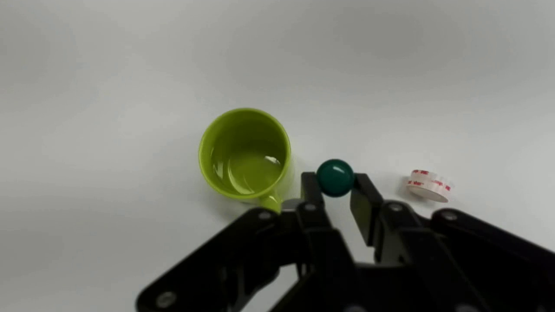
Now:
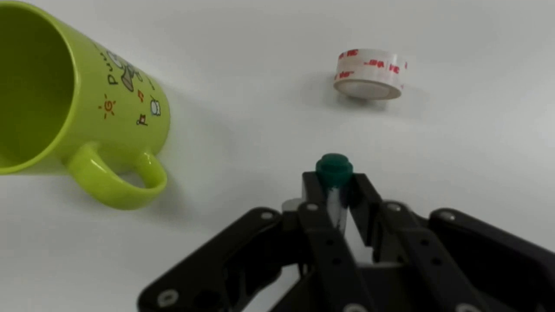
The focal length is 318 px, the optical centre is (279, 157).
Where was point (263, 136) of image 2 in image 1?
hidden
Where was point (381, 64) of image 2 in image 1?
[441, 184]
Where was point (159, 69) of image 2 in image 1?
[294, 145]
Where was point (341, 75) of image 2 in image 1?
[414, 183]
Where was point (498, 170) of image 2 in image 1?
hidden
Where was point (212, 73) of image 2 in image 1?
[327, 156]
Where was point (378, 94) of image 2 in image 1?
[433, 197]
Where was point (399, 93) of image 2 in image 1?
[446, 200]
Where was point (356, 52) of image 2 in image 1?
[427, 173]
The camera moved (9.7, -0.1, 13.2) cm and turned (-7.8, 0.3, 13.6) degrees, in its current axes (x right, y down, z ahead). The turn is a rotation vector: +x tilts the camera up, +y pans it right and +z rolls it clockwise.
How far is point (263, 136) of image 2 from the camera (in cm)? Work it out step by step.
In image 1: hidden, so can't triangulate
Depth ~ 23.1 cm
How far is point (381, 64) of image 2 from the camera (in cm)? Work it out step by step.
In image 1: (441, 184)
Lens distortion: small
Without the rotation = (441, 184) rotated by (7.8, -0.3, -13.6) degrees = (437, 102)
Disparity in x = 437 - 381 = 56 px
Pixels from centre = 437 - 279 = 158 px
Depth = (focal length * move right - pixels from centre * move ahead) / disparity = (318 * 9.7 - 158 * 13.2) / 56 = (3084.6 - 2085.6) / 56 = 999 / 56 = 17.8 cm
